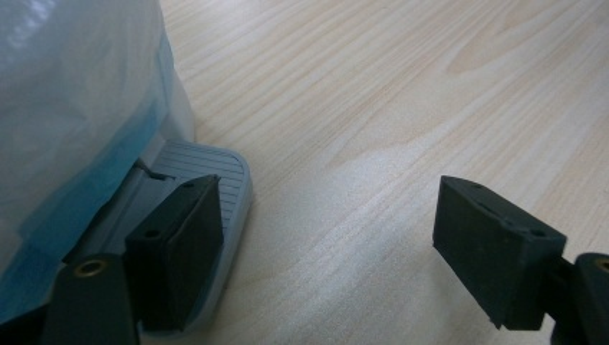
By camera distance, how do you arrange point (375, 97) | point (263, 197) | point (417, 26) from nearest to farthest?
1. point (263, 197)
2. point (375, 97)
3. point (417, 26)

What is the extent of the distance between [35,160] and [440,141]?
0.471 ft

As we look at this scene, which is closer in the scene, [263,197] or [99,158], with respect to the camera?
[99,158]

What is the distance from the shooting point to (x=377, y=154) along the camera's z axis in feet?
0.472

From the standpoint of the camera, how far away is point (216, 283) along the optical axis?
0.296 feet

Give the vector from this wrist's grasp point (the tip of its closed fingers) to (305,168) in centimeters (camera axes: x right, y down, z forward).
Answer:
(-0.9, -0.9, 2.9)

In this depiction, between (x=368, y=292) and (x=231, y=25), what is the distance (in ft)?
0.612

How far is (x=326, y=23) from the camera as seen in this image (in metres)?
0.202

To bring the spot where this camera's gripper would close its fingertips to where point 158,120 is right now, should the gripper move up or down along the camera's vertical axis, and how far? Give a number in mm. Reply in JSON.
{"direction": "up", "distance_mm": 25}

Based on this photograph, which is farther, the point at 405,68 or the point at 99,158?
the point at 405,68

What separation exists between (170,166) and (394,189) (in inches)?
3.52

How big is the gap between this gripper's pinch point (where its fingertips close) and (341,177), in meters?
0.026

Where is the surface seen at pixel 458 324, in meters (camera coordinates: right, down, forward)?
(0.052, 0.051, 0.104)

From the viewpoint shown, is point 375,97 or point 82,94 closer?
point 82,94

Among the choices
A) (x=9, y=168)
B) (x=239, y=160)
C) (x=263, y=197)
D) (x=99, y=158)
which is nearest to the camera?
(x=9, y=168)

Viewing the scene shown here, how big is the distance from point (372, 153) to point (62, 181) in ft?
0.378

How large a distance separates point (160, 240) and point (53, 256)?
27 millimetres

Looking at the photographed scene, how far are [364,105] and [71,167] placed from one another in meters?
0.130

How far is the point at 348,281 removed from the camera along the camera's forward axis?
114 mm

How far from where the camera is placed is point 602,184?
128 mm

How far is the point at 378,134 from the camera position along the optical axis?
0.493 feet

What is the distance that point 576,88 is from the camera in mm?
157

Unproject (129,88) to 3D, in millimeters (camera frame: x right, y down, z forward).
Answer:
(-42, -20, 74)

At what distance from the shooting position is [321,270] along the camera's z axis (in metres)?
0.117

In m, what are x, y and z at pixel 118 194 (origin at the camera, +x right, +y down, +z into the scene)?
(-0.058, 0.007, 0.096)

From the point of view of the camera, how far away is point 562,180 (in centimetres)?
13.0

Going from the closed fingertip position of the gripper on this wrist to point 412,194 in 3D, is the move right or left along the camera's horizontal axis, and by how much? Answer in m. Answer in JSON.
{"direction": "right", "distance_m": 0.036}
